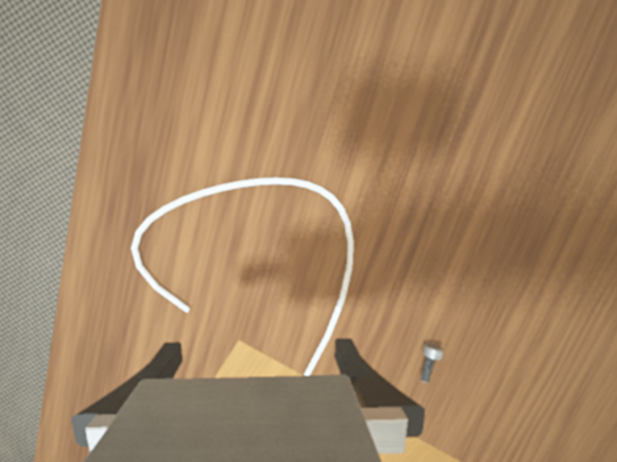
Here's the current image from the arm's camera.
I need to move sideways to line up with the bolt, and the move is 0.14 meters right.
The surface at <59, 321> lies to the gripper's left.
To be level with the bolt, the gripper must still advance 0.08 meters.
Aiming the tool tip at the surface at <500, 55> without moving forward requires 0.17 meters right and 0.17 meters up.
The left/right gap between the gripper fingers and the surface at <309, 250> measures 0.04 meters right.
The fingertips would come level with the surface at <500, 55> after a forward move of 0.09 meters.
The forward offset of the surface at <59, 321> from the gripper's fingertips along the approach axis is 0.09 meters.
